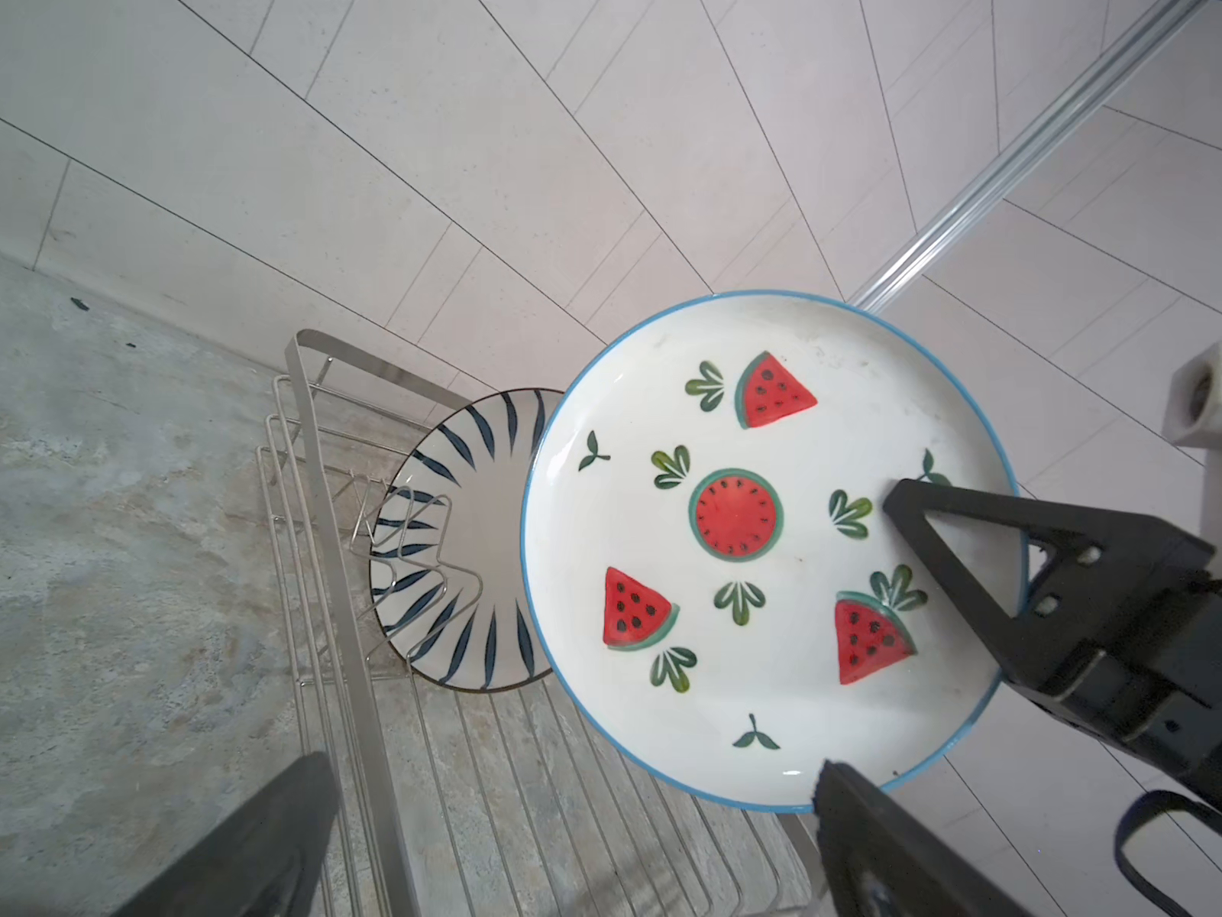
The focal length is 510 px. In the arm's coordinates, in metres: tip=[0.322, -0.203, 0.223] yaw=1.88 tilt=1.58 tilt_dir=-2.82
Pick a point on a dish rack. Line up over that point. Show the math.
Dish rack: at (499, 813)
Where the gripper would land: below the image
Error right in the image ≈ 0.121 m
Error up in the image ≈ 0.153 m
Image right, in the arm's axes = (cos(yaw), sin(yaw)) = (cos(1.88), sin(1.88)) = (-0.304, 0.953)
Image up, in the arm's axes = (-sin(yaw), cos(yaw)) = (-0.953, -0.304)
Move = error right × image right + error up × image up = 0.121 × (-0.304, 0.953) + 0.153 × (-0.953, -0.304) = (-0.183, 0.069) m
Target = tip + move = (0.322, -0.203) + (-0.183, 0.069) = (0.139, -0.134) m
Distance to move = √((-0.183)² + 0.069²) = 0.196 m
Lined up before moving (within 0.02 m)? 0.196 ≥ 0.02, so no
